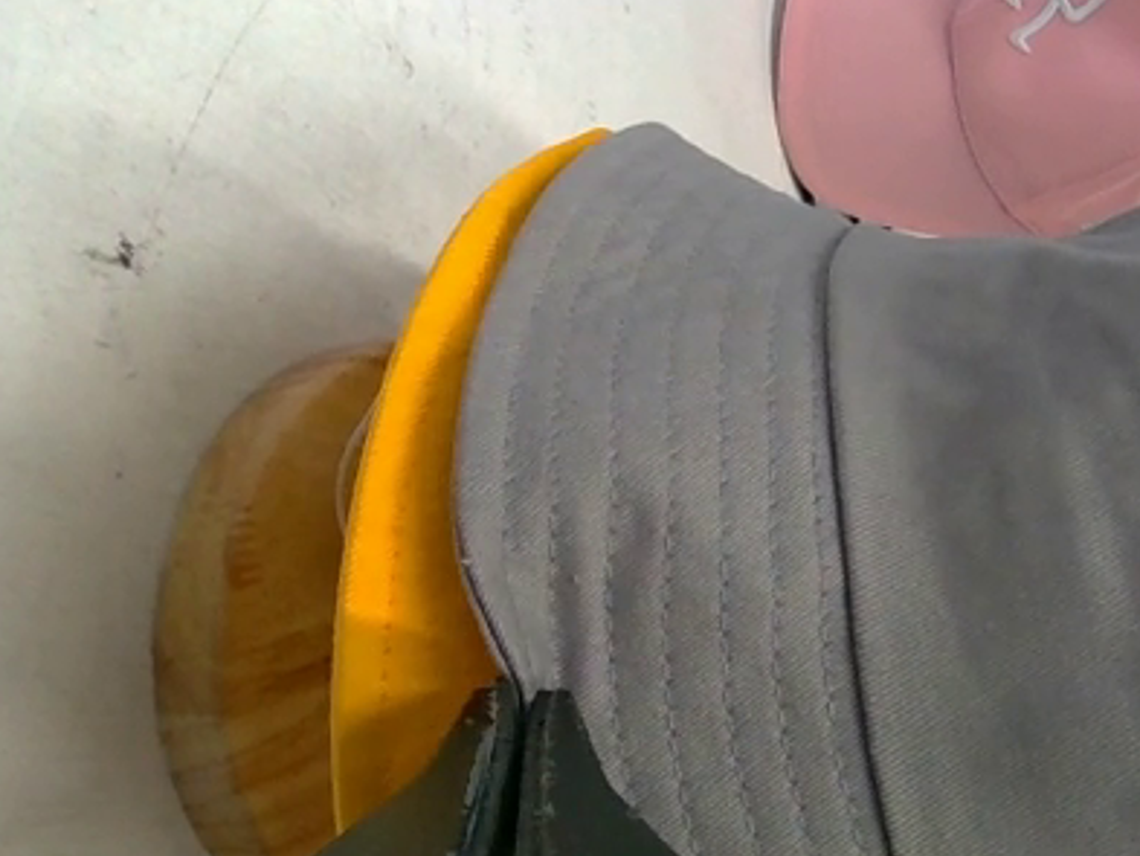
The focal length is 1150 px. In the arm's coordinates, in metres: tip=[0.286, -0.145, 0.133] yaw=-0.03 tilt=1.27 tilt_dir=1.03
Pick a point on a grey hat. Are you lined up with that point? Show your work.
Grey hat: at (979, 584)
Spot straight below the gripper: (533, 707)
Gap right in the image ≈ 0.025 m
Gap up in the image ≈ 0.016 m
Image right, in the arm's axes = (cos(yaw), sin(yaw)) = (cos(-0.03), sin(-0.03)) = (1.000, -0.030)
Image up, in the arm's axes = (-sin(yaw), cos(yaw)) = (0.030, 1.000)
Move = gap right × image right + gap up × image up = 0.025 × (1.000, -0.030) + 0.016 × (0.030, 1.000) = (0.025, 0.015) m
New position = tip + move = (0.286, -0.145) + (0.025, 0.015) = (0.311, -0.130) m
Length of the move = √(0.025² + 0.015²) = 0.029 m
Lined up (within 0.02 m)? 0.029 ≥ 0.02, so no
